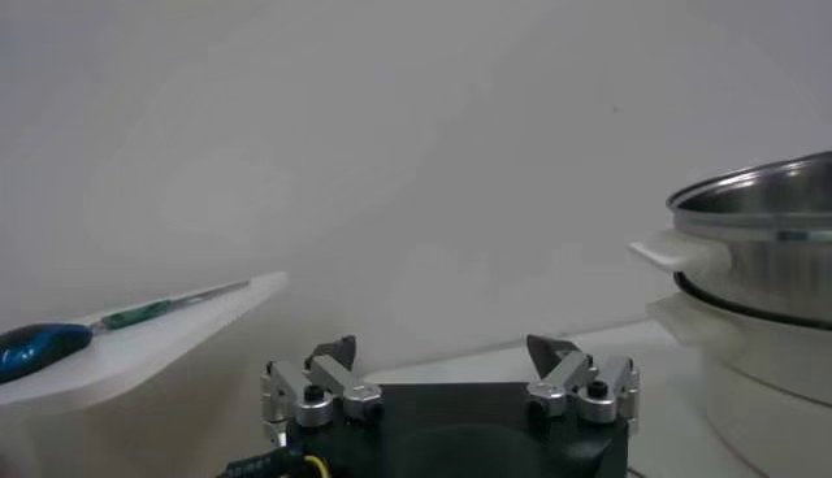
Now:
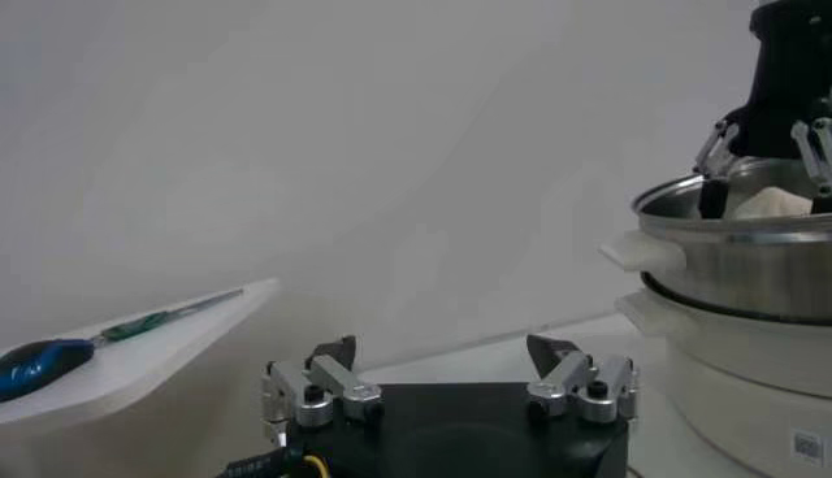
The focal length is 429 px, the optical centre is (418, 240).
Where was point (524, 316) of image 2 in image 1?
[539, 322]
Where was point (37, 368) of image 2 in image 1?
[29, 352]
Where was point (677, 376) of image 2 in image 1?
[712, 388]
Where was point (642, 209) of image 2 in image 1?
[679, 206]
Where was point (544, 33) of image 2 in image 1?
[570, 27]
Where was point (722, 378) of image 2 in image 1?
[767, 392]
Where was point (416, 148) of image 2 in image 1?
[434, 143]
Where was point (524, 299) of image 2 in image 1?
[540, 304]
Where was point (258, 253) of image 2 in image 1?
[266, 246]
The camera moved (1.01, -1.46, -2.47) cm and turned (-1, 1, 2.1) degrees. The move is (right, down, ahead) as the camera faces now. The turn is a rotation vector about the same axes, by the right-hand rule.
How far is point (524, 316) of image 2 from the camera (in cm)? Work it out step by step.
Same point in image 1: (539, 322)
Lens distortion: small
With the camera's turn undone = (539, 322) rotated by (1, -1, -2.1) degrees = (533, 310)
Shift in x = 533 - 524 = 9 px, too small to triangulate
Depth by eye ~ 73.1 cm
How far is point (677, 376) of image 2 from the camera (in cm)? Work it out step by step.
Same point in image 1: (712, 388)
Lens distortion: small
With the camera's turn undone = (712, 388) rotated by (1, -1, -2.1) degrees = (705, 367)
Shift in x = 705 - 677 = 28 px
Pixels from centre = 705 - 418 = 287 px
Depth = (focal length * move right - pixels from centre * move ahead) / shift = (429 * 1.01 - 287 * (-2.47)) / 28 = (433.29 - (-708.89)) / 28 = 1142.18 / 28 = 40.8 cm
